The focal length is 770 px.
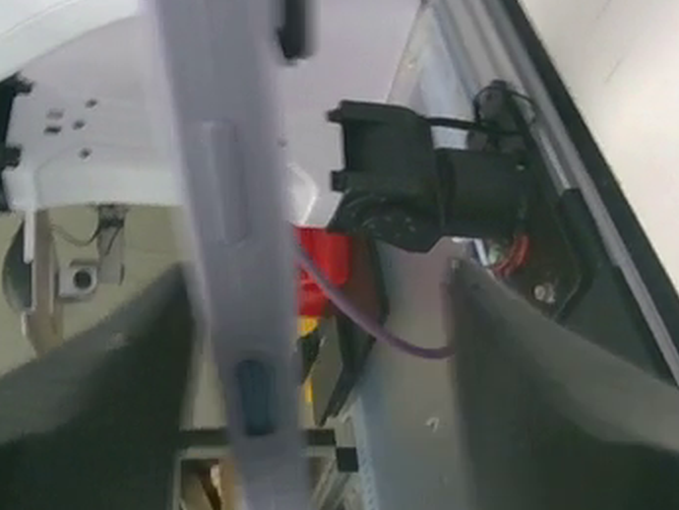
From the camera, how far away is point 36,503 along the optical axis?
0.235ft

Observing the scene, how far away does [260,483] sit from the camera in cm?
12.7

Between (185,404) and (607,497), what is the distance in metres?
0.087

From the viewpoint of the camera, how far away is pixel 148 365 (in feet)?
0.365

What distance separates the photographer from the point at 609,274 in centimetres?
44.2

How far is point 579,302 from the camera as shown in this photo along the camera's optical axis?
472mm

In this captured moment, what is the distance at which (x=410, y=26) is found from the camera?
788mm

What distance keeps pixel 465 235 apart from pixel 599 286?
4.08 inches

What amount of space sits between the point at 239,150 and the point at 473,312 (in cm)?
5.8

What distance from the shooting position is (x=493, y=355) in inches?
4.48

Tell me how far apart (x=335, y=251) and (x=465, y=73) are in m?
0.259

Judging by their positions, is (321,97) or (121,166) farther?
(321,97)

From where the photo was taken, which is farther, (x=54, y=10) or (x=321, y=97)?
(x=321, y=97)

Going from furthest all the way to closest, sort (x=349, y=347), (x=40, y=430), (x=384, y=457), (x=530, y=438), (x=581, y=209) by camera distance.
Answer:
(x=349, y=347) → (x=384, y=457) → (x=581, y=209) → (x=530, y=438) → (x=40, y=430)

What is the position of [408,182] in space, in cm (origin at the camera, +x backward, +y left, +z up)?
(-47.6, -4.3, 4.6)

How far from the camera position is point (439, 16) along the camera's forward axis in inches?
27.92

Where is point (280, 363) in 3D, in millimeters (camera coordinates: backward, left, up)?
(-111, 8, -15)

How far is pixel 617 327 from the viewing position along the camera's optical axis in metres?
0.433

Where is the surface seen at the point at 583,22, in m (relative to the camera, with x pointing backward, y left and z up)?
(-0.477, -0.155, 0.148)

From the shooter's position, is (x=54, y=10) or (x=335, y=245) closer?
(x=54, y=10)

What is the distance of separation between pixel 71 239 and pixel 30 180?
0.270 meters

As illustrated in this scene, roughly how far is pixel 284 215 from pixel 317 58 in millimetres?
735

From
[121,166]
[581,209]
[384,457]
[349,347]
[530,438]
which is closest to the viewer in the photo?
[530,438]
